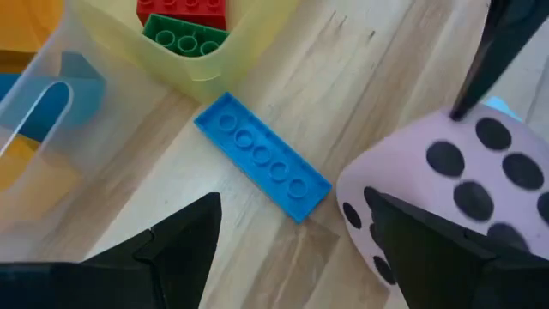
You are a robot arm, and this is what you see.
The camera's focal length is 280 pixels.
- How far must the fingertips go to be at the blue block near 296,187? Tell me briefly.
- 7.4 cm from the fingertips.
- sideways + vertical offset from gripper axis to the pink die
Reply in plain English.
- 7.3 cm to the right and 0.9 cm up in the gripper's own frame.
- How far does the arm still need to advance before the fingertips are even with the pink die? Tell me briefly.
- Around 1.6 cm to go.
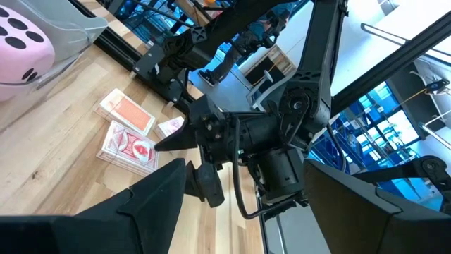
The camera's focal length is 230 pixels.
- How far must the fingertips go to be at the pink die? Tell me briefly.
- 28.2 cm from the fingertips.
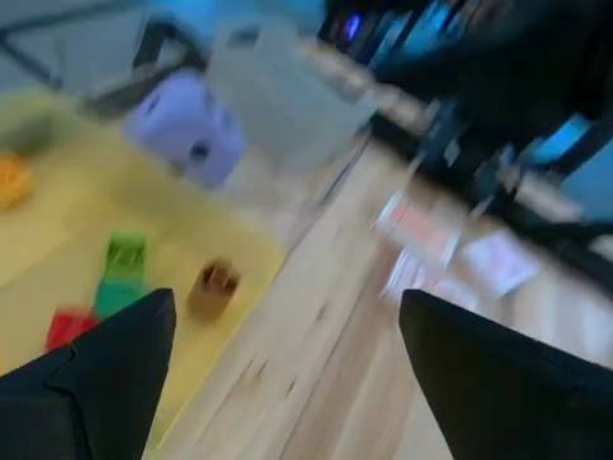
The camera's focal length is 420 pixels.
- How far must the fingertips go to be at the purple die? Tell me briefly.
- 25.6 cm from the fingertips.
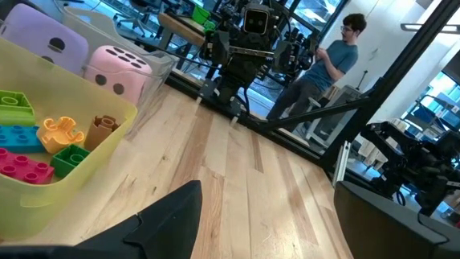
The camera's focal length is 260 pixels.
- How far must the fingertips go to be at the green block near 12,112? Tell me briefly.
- 31.2 cm from the fingertips.
